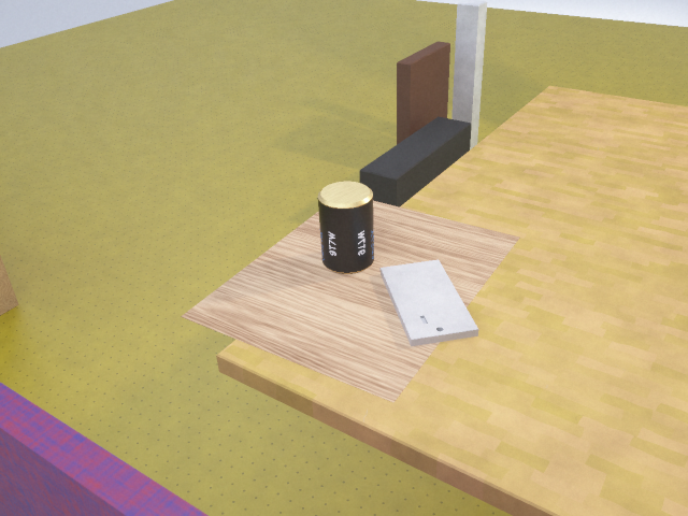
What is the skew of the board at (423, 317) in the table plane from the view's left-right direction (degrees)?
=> 79°
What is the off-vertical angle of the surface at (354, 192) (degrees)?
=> 90°
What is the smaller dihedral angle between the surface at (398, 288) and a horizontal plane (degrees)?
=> 0°
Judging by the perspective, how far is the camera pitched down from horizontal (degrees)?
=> 33°
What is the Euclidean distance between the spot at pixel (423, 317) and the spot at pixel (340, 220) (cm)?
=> 16.8 cm
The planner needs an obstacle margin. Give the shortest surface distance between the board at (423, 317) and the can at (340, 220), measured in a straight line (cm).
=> 1.9 cm
